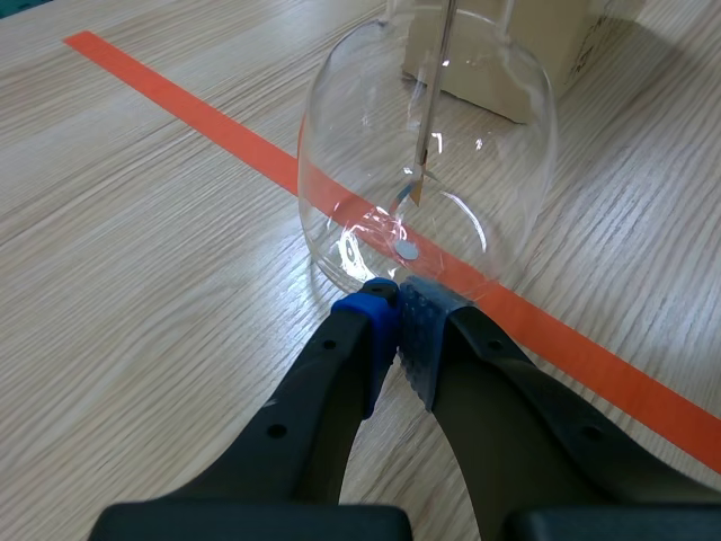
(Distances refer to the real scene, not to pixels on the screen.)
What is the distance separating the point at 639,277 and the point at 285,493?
0.629 ft

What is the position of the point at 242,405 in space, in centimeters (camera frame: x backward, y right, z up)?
(-16.2, -4.5, -4.6)

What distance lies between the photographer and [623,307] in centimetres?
18.9

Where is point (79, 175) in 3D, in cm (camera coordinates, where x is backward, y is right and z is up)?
(-22.9, -14.8, 5.5)

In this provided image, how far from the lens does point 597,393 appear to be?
0.166 m

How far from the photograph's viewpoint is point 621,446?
7.6 cm

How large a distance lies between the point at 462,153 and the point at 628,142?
94mm

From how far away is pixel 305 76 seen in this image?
11.15 inches

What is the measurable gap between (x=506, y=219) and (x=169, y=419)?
0.586ft

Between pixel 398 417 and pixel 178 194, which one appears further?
pixel 178 194

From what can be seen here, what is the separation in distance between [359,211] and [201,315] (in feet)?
0.312

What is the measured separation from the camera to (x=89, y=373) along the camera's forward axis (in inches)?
6.62

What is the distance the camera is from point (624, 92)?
11.03 inches

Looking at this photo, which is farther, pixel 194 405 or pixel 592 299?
pixel 592 299

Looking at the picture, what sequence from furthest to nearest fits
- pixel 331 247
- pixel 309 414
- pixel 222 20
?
pixel 222 20
pixel 331 247
pixel 309 414

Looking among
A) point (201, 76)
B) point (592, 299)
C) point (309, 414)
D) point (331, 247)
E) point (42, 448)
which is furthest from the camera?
point (201, 76)

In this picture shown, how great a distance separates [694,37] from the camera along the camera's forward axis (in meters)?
0.321

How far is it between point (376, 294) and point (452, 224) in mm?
110

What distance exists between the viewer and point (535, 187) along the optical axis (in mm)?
233

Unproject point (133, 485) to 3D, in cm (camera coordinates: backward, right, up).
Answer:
(-14.6, -7.7, -6.9)

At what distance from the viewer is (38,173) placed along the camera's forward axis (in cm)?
22.9

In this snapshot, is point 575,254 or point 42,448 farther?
point 575,254

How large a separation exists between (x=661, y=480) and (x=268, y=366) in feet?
0.434
